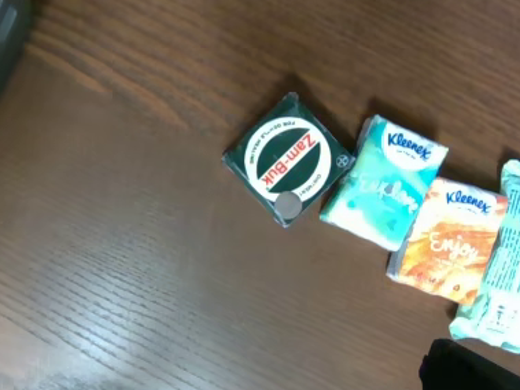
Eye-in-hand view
What side-to-side motion aligns the claw with the teal tissue pack @ (375, 202)?
A: right 109 millimeters
B: left 109 millimeters
Answer:
A
Along the approach vector, what's the offset from the TCP to the teal tissue pack @ (375, 202)?
A: 183 millimeters
B: 308 millimeters
C: 876 millimeters
D: 520 millimeters
Answer:
A
